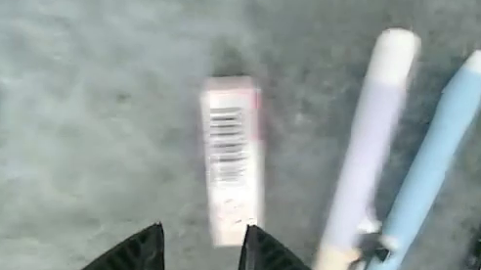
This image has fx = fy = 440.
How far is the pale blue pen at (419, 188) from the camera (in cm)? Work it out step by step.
Actual size ≈ 1.2 cm
Opposite edges: (404, 182), (436, 196)
Apparent size = √((436 - 404)² + (196 - 182)²) = 35 px
Depth = focal length · actual size / apparent size = 440 · 1.2 / 35 = 15.1 cm
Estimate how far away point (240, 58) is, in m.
0.15
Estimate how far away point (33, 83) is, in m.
0.16
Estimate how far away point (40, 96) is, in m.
0.16
